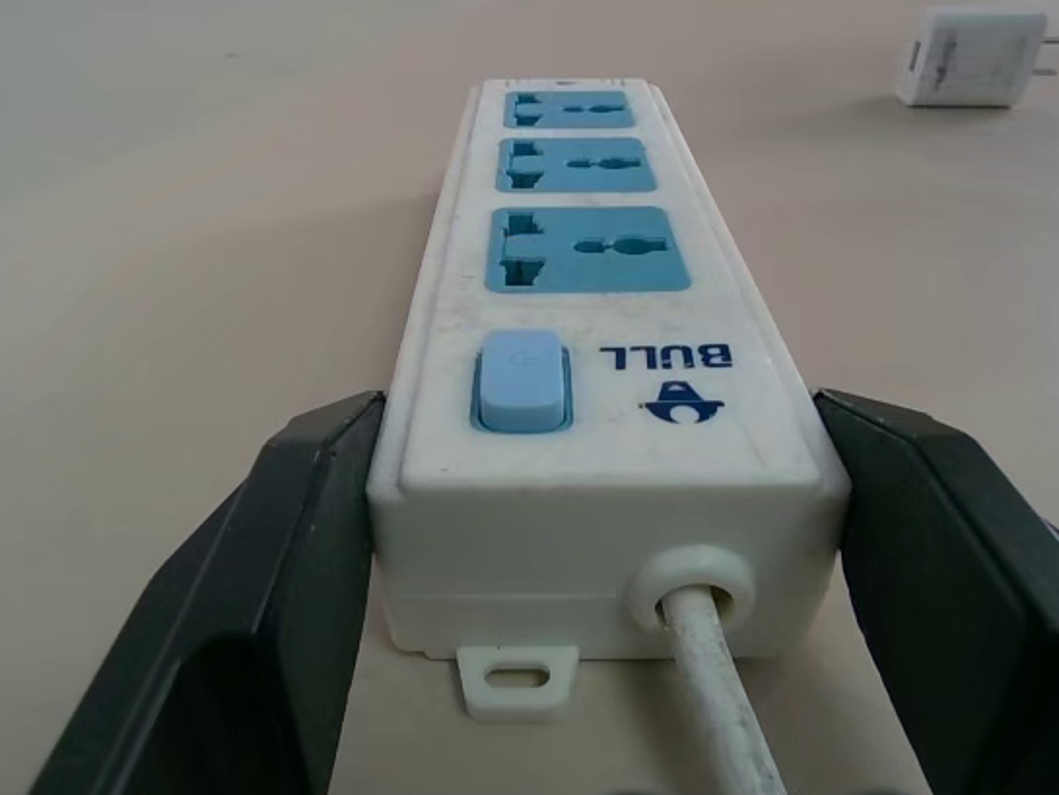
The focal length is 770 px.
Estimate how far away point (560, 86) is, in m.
0.22
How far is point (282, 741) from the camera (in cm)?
6.6
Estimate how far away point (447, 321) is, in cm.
11.7
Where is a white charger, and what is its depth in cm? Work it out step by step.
Pixel: (970, 57)
Opposite edges: (908, 57), (1036, 57)
Size in the image = 1036 − 908 = 128 px
True size ≈ 5.0 cm
Distance = focal length × true size / size in the image = 770 × 5.0 / 128 = 30.1 cm
